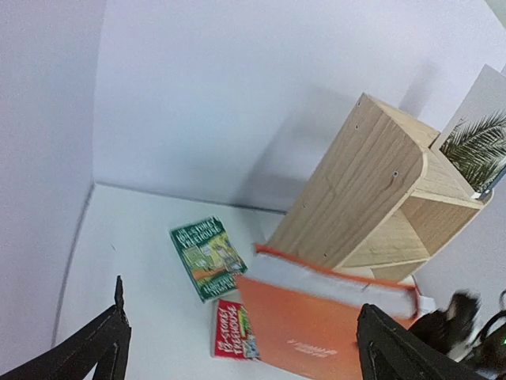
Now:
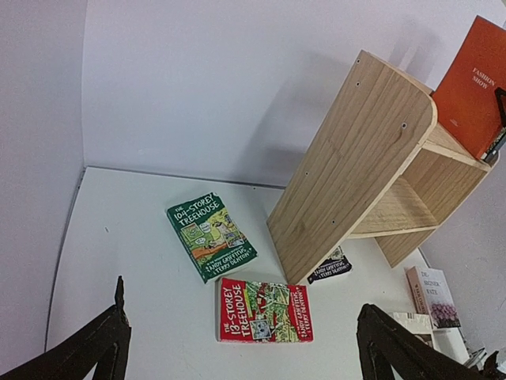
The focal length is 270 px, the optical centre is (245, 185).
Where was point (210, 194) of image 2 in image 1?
[212, 218]
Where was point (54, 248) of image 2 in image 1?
[64, 263]
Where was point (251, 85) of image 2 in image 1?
[257, 116]
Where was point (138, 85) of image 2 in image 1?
[148, 112]
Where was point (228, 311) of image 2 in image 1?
[222, 330]
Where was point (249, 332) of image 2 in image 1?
[241, 350]
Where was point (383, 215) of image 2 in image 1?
[375, 249]
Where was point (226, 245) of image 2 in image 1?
[225, 268]
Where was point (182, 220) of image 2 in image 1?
[185, 243]
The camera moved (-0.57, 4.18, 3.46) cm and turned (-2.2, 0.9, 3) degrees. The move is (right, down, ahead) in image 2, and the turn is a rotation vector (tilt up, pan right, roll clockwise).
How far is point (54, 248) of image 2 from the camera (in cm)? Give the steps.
Match in image 1: (64, 263)
Lens distortion: too large to triangulate
Depth by eye ≈ 42.7 cm
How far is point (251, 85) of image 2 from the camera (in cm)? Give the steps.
Match in image 1: (257, 116)
Lens distortion: too large to triangulate
Depth by eye ≈ 60.4 cm
